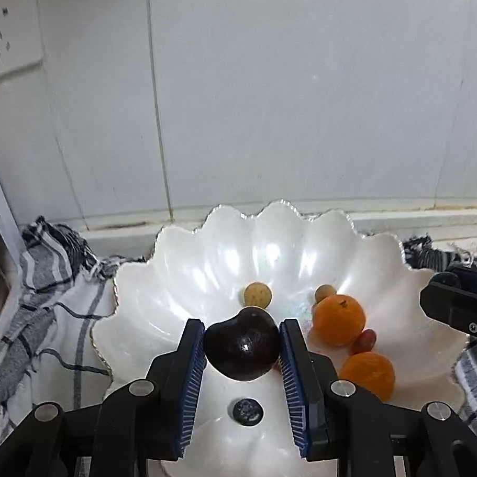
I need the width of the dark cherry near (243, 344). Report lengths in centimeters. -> about 2.8cm
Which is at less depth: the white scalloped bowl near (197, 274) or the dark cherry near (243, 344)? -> the dark cherry
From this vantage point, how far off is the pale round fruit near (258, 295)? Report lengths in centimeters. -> about 29.6cm
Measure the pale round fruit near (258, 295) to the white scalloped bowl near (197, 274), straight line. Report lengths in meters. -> about 0.061m
